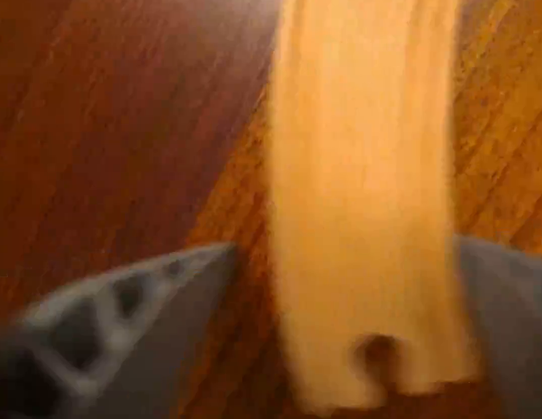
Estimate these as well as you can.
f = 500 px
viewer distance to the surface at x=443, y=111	10.0cm
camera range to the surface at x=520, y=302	8.5cm
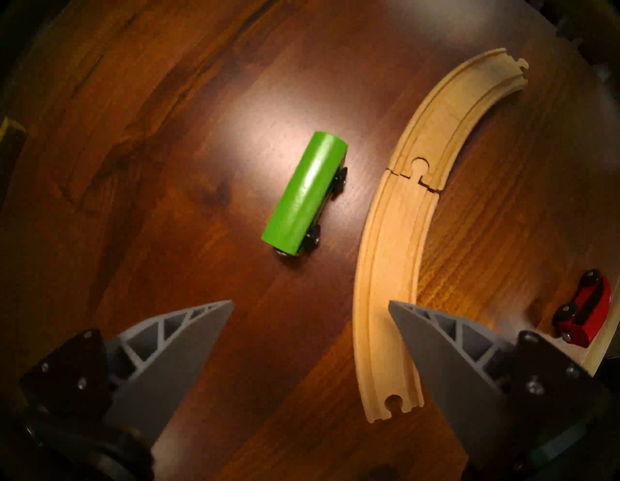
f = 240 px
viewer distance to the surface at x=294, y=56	17.3cm
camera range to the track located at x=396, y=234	14.9cm
